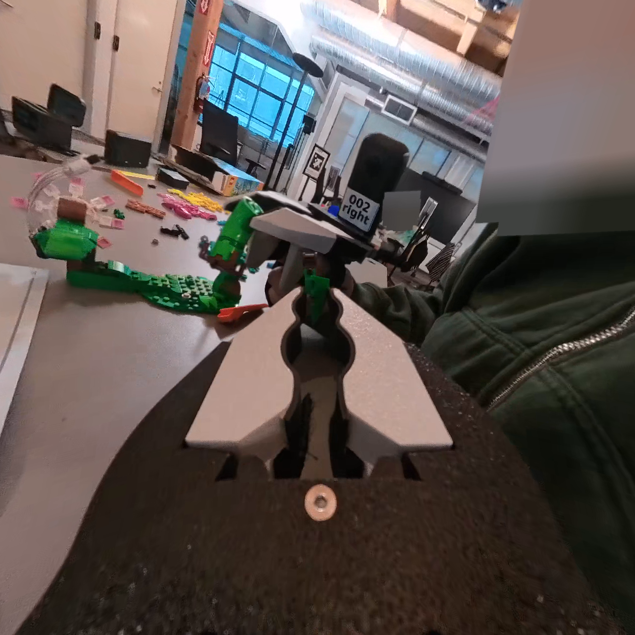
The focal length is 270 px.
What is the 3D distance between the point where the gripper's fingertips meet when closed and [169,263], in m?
0.240

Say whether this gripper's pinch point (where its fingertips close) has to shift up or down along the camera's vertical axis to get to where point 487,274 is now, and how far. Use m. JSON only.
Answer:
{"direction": "up", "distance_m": 0.029}

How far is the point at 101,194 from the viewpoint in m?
0.389

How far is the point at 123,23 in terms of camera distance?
330.0 centimetres

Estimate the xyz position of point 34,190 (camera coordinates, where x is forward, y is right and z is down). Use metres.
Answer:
(0.179, -0.191, -0.085)

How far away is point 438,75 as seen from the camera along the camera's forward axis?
12.823 feet

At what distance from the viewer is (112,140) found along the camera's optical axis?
51.2cm

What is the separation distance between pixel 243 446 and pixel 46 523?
10.7 centimetres

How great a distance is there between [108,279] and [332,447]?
0.740 feet

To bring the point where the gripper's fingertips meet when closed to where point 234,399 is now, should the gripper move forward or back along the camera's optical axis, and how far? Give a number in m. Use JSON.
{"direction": "back", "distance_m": 0.078}

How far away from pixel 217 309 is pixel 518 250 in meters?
0.290

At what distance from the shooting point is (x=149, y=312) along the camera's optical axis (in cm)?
22.7

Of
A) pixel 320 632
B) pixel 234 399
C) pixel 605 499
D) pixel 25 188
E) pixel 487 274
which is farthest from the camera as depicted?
pixel 25 188

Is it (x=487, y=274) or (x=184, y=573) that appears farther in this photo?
(x=487, y=274)

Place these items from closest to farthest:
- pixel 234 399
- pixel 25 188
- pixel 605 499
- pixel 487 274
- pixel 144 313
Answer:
pixel 234 399
pixel 605 499
pixel 144 313
pixel 487 274
pixel 25 188

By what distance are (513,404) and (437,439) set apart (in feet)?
0.479

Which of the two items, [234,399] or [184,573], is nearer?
[184,573]

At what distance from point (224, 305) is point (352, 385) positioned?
22.9cm

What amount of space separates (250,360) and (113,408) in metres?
0.117

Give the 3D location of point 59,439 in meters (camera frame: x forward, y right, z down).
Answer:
(0.126, -0.123, 0.058)

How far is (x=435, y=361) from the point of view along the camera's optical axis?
25.7 centimetres

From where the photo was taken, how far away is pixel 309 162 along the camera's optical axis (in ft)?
9.273

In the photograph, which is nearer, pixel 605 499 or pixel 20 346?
pixel 605 499

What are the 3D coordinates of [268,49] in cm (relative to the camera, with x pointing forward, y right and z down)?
(463.8, -85.5, -466.1)

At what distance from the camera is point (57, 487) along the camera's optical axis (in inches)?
4.43

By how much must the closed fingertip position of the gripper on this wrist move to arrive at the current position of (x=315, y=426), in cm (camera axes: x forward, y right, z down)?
(5.2, -0.2, 9.9)

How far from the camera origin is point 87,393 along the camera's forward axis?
0.150 m
